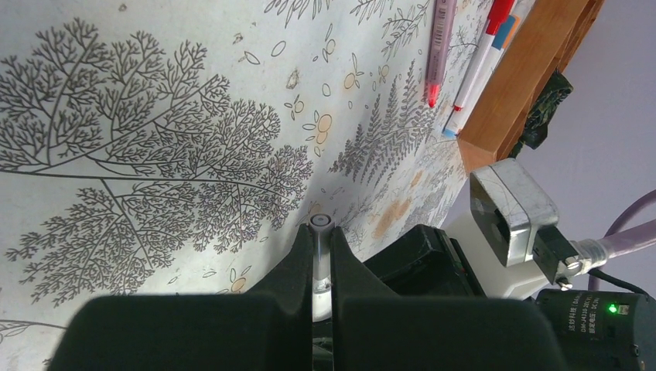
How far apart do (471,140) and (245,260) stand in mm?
323

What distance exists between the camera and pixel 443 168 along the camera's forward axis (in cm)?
43.6

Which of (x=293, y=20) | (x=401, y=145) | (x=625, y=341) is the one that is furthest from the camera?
(x=401, y=145)

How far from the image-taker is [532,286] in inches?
6.64

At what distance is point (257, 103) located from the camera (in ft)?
0.406

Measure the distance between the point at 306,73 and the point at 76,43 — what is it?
0.265ft

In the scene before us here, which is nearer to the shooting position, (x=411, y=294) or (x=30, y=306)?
(x=30, y=306)

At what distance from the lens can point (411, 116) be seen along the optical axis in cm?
25.2

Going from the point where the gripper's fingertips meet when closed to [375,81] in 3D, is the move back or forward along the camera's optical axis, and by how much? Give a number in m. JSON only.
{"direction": "forward", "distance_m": 0.035}

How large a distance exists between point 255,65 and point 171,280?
0.299ft

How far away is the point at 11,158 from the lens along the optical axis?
2.91 inches

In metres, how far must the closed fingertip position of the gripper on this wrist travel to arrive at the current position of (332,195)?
0.066

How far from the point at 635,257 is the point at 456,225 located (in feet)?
1.988

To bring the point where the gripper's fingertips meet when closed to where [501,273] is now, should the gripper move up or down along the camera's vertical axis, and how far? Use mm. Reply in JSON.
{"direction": "down", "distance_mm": 26}

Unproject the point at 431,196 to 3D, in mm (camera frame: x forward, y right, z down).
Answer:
(461, 141, 10)

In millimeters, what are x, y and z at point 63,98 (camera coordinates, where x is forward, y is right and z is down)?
(76, -62, -21)

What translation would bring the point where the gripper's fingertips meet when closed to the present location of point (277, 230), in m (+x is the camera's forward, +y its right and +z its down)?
(0.031, -0.026, 0.004)

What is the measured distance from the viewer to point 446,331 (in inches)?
1.26

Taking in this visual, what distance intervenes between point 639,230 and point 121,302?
0.634ft

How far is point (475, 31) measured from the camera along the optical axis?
27.1 centimetres

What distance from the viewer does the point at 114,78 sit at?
8.2 cm

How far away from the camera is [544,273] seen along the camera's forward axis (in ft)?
0.512

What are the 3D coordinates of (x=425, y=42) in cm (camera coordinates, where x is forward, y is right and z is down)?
(20.9, 6.0, -9.3)

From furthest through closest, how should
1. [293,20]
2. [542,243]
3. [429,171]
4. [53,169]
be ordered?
[429,171] → [542,243] → [293,20] → [53,169]

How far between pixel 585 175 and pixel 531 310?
0.734 meters

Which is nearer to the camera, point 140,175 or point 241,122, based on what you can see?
point 140,175

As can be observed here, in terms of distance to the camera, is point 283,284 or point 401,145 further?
point 401,145
